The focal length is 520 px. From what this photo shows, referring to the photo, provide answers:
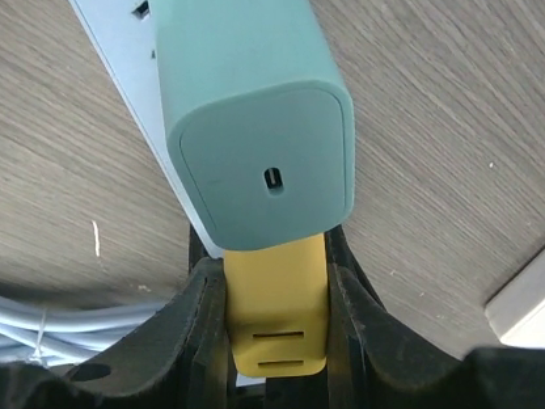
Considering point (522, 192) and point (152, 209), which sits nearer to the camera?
point (152, 209)

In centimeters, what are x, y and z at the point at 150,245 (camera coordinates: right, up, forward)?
(-6.3, -2.1, 26.5)

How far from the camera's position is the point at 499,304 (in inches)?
13.02

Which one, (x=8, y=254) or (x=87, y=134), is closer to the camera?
(x=87, y=134)

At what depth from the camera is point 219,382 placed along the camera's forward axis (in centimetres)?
9.8

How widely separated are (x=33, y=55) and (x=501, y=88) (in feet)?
0.653

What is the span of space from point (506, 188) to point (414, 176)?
0.057 m

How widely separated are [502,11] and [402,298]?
183mm

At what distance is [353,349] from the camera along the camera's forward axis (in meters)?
0.083

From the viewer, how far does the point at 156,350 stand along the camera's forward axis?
0.083 metres

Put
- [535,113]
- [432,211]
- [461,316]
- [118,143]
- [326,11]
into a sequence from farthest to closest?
[461,316], [432,211], [535,113], [118,143], [326,11]

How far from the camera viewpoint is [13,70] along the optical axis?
0.647ft

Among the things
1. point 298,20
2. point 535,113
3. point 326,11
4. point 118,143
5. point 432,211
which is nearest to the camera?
point 298,20

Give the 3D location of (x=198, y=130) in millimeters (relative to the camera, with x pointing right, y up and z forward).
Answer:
(-12, 12, 86)

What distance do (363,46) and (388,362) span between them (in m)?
0.164

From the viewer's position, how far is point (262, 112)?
85 millimetres

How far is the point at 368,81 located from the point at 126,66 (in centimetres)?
12.0

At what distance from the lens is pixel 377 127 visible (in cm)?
23.9

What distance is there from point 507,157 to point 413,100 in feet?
0.229

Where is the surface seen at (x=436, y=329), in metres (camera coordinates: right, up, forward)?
(0.116, -0.088, 0.357)

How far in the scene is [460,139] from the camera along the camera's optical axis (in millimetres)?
250

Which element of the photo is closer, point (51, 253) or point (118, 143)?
point (118, 143)

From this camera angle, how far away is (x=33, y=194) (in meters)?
0.234
